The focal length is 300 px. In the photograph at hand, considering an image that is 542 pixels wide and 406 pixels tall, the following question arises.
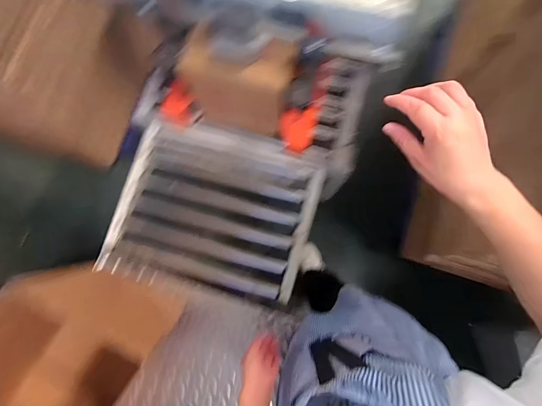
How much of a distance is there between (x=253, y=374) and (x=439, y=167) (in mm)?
489

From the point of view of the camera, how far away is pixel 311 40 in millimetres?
649

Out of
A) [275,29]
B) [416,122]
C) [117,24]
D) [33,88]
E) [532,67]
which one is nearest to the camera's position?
[416,122]

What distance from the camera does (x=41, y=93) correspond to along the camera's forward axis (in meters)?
0.979

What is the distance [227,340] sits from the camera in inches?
33.97

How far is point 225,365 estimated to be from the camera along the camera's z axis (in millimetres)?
858

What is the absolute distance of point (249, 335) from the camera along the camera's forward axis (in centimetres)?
85.4

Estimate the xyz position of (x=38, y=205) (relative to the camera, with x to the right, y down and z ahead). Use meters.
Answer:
(-1.028, 0.011, 1.320)

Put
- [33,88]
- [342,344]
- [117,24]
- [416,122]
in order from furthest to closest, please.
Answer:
[117,24]
[33,88]
[342,344]
[416,122]

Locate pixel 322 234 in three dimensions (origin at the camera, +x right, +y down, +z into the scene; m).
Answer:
(0.256, 0.158, 1.480)

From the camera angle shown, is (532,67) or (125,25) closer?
(532,67)

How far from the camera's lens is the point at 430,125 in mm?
306

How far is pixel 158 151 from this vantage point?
1.006m

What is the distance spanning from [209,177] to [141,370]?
2.036 ft

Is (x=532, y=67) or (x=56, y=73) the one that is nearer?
(x=532, y=67)

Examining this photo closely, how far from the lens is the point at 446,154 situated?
30.7cm

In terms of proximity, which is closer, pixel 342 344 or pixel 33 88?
pixel 342 344

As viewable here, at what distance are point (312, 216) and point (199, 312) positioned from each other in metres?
0.440

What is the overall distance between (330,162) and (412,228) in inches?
21.36

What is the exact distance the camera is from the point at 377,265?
141.6 centimetres

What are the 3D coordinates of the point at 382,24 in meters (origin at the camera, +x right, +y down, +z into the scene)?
(0.221, -0.353, 0.591)

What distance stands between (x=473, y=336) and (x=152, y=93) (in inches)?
59.83

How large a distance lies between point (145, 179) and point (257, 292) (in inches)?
20.68
